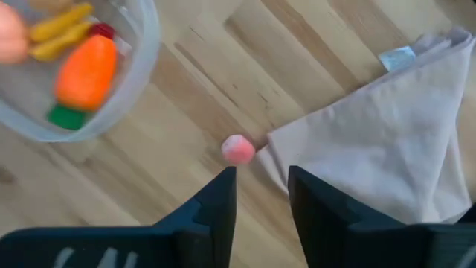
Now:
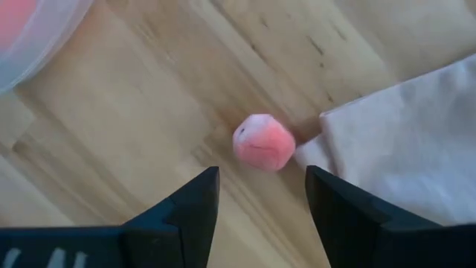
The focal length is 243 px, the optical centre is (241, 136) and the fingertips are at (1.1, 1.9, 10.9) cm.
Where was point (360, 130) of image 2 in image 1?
[288, 141]
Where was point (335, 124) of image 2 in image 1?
[274, 138]
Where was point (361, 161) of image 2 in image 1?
[291, 157]
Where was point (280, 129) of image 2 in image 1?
[247, 142]
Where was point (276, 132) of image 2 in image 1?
[245, 144]
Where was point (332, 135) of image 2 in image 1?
[273, 144]
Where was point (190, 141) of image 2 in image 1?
[196, 152]
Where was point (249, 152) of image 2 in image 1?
[230, 156]
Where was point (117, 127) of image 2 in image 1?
[153, 148]
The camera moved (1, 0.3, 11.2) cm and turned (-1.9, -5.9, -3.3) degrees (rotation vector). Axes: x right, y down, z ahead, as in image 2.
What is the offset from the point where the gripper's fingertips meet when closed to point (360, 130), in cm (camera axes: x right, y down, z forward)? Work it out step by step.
Match in image 1: (288, 141)
Lens distortion: small
With the camera's turn undone = (288, 141) rotated by (1.9, 5.9, 3.3) degrees = (314, 136)
Disparity in x = 314 − 360 = -46 px
Pixels from centre = 314 − 241 = 73 px
Depth = (focal length × move right − pixels from centre × move ahead) / disparity = (243 × 1 − 73 × 11.2) / (-46) = (243 − 817.6) / (-46) = -574.6 / (-46) = 12.5 cm
Right of the camera = (x − centre x) × depth / focal length = (360 − 241) × 12.5 / 243 = 6.1 cm
Down from the camera = (y − centre y) × depth / focal length = (130 − 136) × 12.5 / 243 = -0.3 cm
Offset = (right, down, depth) − fingertips = (6.1, -0.3, 12.5) − (1.1, 1.9, 10.9) = (5.0, -2.2, 1.6) cm
If I closed now, would that point be between the fingertips? no
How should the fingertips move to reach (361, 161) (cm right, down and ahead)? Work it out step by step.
Match in image 1: (291, 157)
Lens distortion: small
With the camera's turn undone = (291, 157) rotated by (1.9, 5.9, 3.3) degrees = (316, 153)
Disparity in x = 316 − 361 = -45 px
Pixels from centre = 316 − 241 = 75 px
Depth = (focal length × move right − pixels from centre × move ahead) / disparity = (243 × 1 − 75 × 11.2) / (-45) = (243 − 840) / (-45) = -597 / (-45) = 13.3 cm
Right of the camera = (x − centre x) × depth / focal length = (361 − 241) × 13.3 / 243 = 6.6 cm
Down from the camera = (y − centre y) × depth / focal length = (161 − 136) × 13.3 / 243 = 1.4 cm
Offset = (right, down, depth) − fingertips = (6.6, 1.4, 13.3) − (1.1, 1.9, 10.9) = (5.5, -0.5, 2.4) cm
If I closed now, would that point be between the fingertips? no
